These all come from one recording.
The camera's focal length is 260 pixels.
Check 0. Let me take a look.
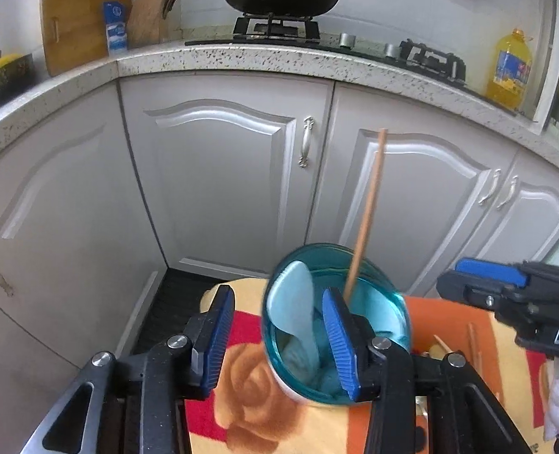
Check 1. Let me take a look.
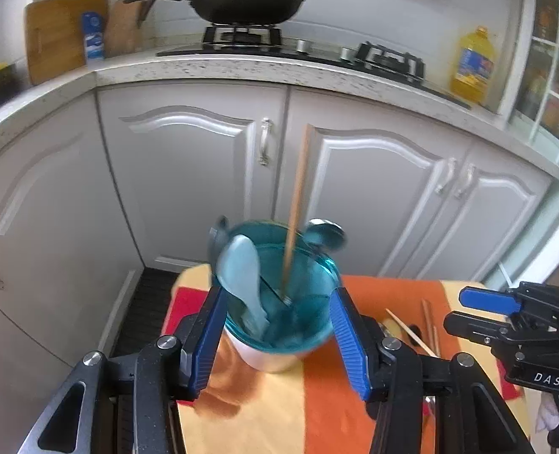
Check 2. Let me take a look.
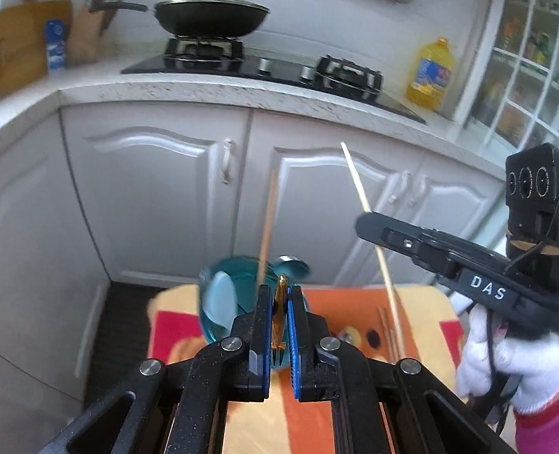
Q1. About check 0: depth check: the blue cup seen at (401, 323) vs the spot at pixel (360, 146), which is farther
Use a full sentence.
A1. Out of the blue cup seen at (401, 323) and the spot at pixel (360, 146), the one further from the camera is the spot at pixel (360, 146).

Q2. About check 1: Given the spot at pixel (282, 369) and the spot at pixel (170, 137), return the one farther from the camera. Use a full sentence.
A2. Out of the spot at pixel (282, 369) and the spot at pixel (170, 137), the one further from the camera is the spot at pixel (170, 137).

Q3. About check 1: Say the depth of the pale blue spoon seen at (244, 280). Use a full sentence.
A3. The depth of the pale blue spoon seen at (244, 280) is 241 millimetres.

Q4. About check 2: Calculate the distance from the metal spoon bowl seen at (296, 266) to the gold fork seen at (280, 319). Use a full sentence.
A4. The metal spoon bowl seen at (296, 266) and the gold fork seen at (280, 319) are 160 millimetres apart.

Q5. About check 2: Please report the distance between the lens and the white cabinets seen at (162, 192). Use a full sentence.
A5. The camera sees the white cabinets seen at (162, 192) at a depth of 592 millimetres.

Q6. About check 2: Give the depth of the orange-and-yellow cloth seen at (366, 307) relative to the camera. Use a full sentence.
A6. The range from the camera to the orange-and-yellow cloth seen at (366, 307) is 442 millimetres.

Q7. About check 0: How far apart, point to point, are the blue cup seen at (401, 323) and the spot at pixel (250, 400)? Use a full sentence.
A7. The distance of the blue cup seen at (401, 323) from the spot at pixel (250, 400) is about 176 millimetres.

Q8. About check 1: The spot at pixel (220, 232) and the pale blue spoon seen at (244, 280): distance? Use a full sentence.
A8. The pale blue spoon seen at (244, 280) lies at a distance from the spot at pixel (220, 232) of about 62 millimetres.

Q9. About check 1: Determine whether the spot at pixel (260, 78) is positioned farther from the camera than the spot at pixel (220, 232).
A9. yes

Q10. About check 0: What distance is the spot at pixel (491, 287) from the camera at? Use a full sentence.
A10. The spot at pixel (491, 287) appears at a camera distance of 108 millimetres.

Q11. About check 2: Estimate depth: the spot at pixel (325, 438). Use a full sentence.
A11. The spot at pixel (325, 438) appears at a camera distance of 262 millimetres.

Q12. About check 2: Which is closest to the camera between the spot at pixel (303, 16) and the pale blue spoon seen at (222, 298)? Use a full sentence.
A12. Between the spot at pixel (303, 16) and the pale blue spoon seen at (222, 298), the one more in the foreground is the pale blue spoon seen at (222, 298).

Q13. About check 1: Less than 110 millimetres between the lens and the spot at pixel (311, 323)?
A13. no

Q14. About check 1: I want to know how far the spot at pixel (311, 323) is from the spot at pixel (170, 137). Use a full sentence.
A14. The segment joining the spot at pixel (311, 323) and the spot at pixel (170, 137) has a length of 501 millimetres.

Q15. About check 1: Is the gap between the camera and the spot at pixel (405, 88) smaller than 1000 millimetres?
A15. yes

